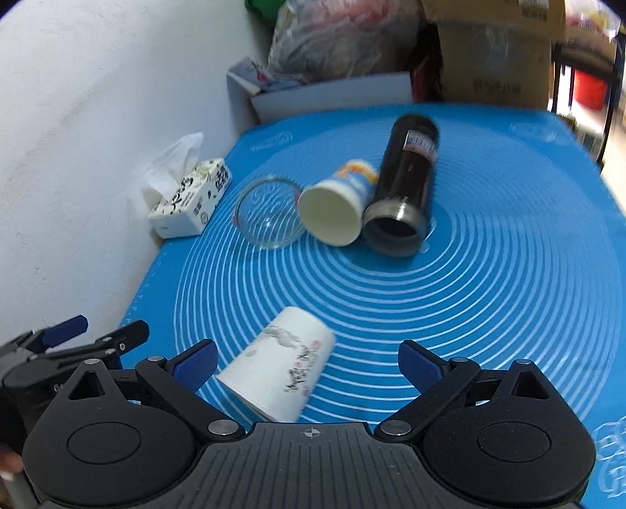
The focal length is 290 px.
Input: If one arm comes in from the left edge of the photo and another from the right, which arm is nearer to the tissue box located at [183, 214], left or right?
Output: left
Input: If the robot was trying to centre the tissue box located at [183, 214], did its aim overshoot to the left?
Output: no
